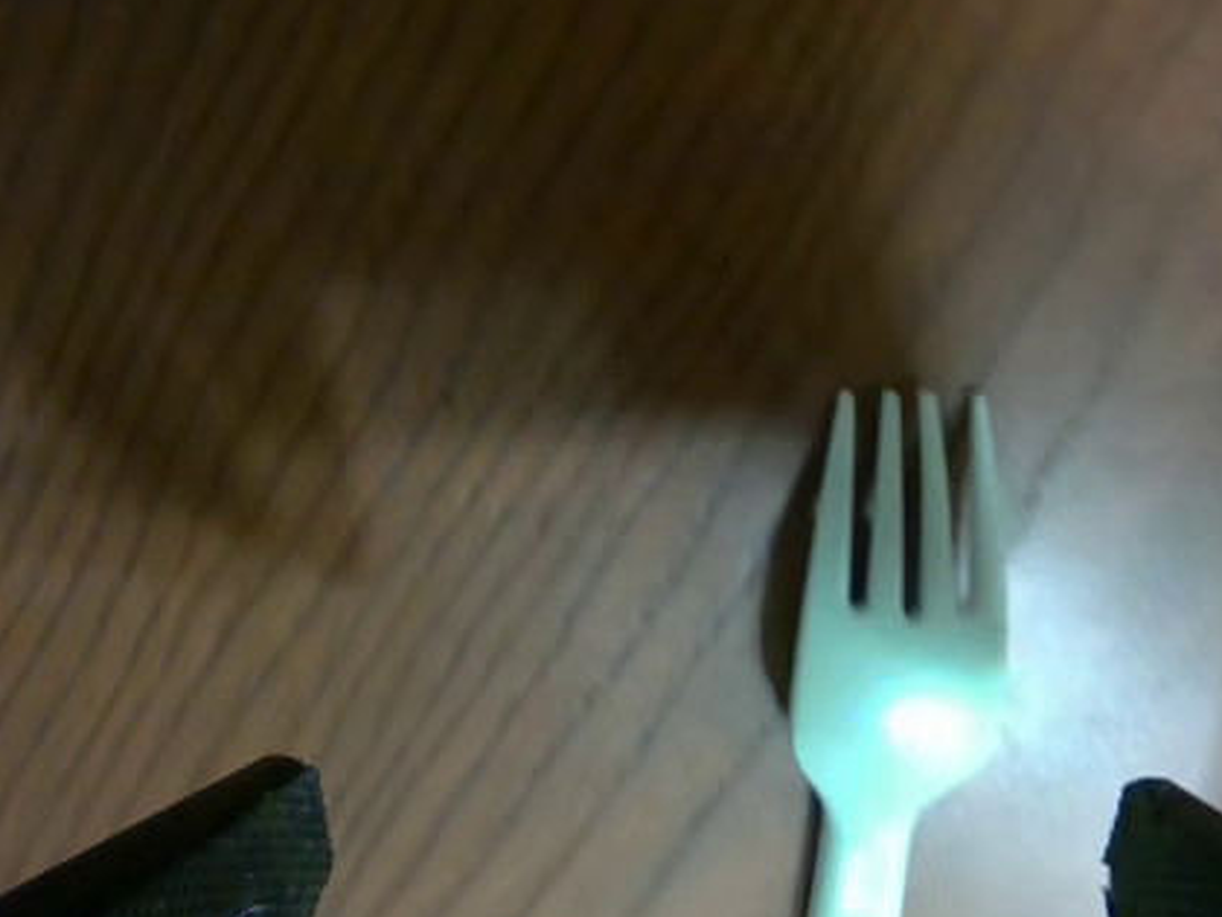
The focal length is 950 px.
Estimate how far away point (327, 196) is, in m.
0.097
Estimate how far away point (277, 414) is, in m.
0.106
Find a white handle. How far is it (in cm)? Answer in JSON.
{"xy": [856, 889], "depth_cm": 13.0}
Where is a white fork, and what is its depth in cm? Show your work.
Location: (903, 688)
Edges: (792, 708), (1002, 710)
Size in the image = sqrt((1002 - 792)**2 + (710 - 708)**2) = 210 px
Physical size ~ 2.5 cm
Distance from the camera = focal length * physical size / size in the image = 950 * 2.5 / 210 = 11.3 cm
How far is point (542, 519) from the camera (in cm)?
11.3
